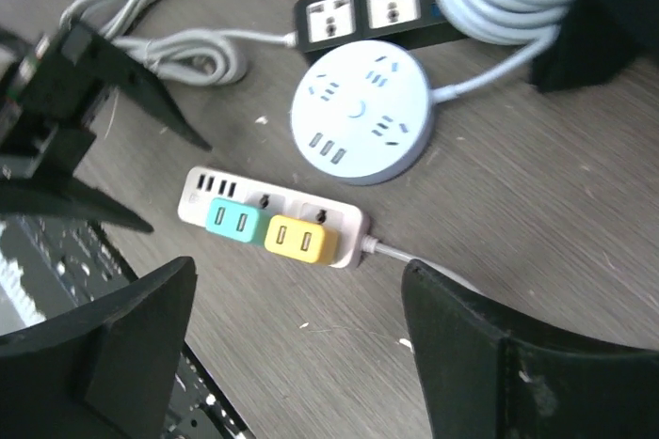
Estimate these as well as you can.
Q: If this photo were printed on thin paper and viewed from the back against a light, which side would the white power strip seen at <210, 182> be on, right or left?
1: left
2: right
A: 2
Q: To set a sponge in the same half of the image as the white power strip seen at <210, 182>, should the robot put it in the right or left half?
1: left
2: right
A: 1
